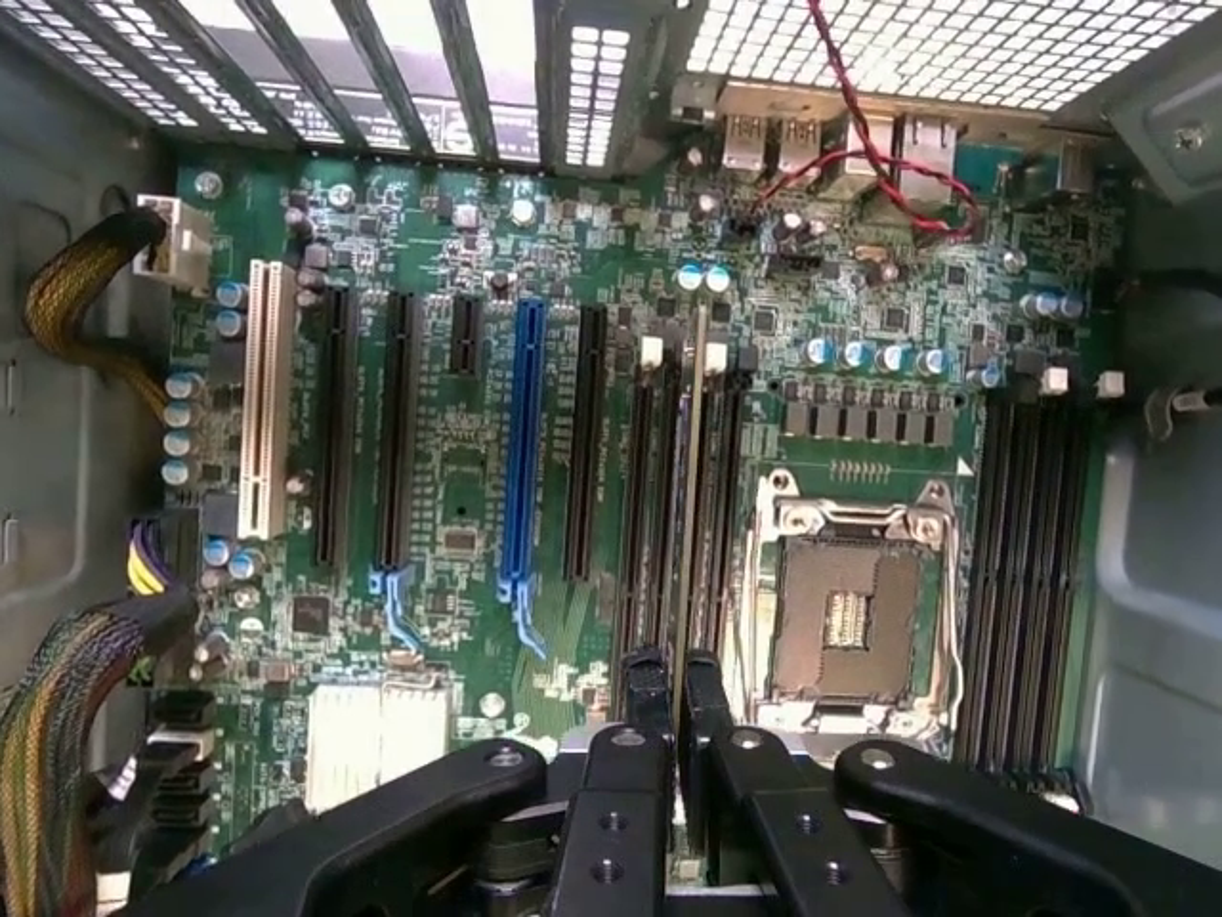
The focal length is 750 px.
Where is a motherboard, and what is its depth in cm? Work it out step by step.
Location: (510, 430)
Edges: (167, 497), (981, 491)
Span in pixels = sqrt((981 - 167)^2 + (497 - 491)^2) = 814 px
Actual span: about 27.4 cm
Distance = focal length * actual span / span in pixels = 750 * 27.4 / 814 = 25.2 cm
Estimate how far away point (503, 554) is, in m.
0.244
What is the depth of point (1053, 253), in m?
0.261
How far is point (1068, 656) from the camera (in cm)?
26.7
